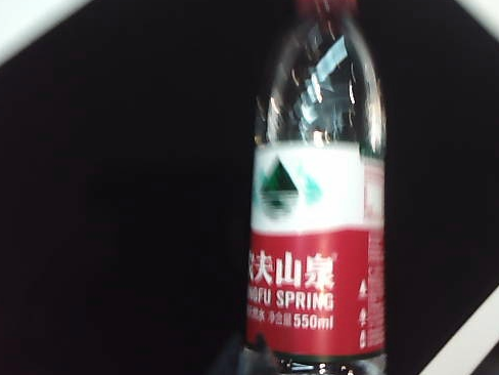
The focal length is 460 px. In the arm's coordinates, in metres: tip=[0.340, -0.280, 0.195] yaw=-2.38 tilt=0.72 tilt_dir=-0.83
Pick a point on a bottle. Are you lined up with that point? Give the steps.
Bottle: at (312, 227)
Where the gripper would land, going straight down: (263, 307)
Error right in the picture ≈ 0.020 m
Error up in the picture ≈ 0.034 m
Picture right, in the arm's axes = (cos(yaw), sin(yaw)) = (cos(-2.38), sin(-2.38)) = (-0.724, -0.690)
Picture up, in the arm's axes = (-sin(yaw), cos(yaw)) = (0.690, -0.724)
Move = error right × picture right + error up × picture up = 0.020 × (-0.724, -0.690) + 0.034 × (0.690, -0.724) = (0.009, -0.038) m
Goal = tip + move = (0.340, -0.280) + (0.009, -0.038) = (0.349, -0.318) m
Distance to move = √(0.009² + (-0.038)²) = 0.039 m
Lined up (within 0.02 m)? 0.039 ≥ 0.02, so no
